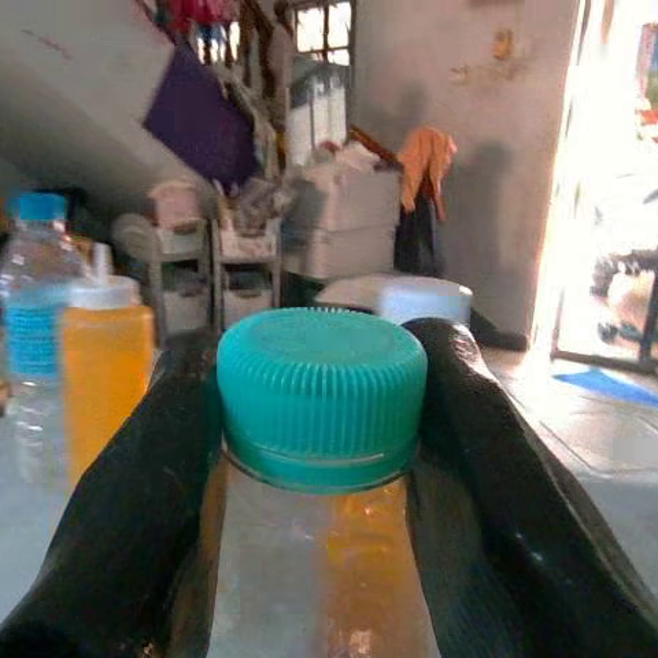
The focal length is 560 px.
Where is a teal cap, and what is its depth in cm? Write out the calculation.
Position in the image: (322, 395)
Edge pixels: (222, 400), (421, 400)
Apparent span = 421 − 222 = 199 px
Actual span ≈ 2.6 cm
Depth = focal length × actual span ÷ apparent span = 560 × 2.6 ÷ 199 = 7.3 cm
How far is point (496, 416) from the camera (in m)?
0.07
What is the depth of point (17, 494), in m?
0.41
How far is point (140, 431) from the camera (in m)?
0.07
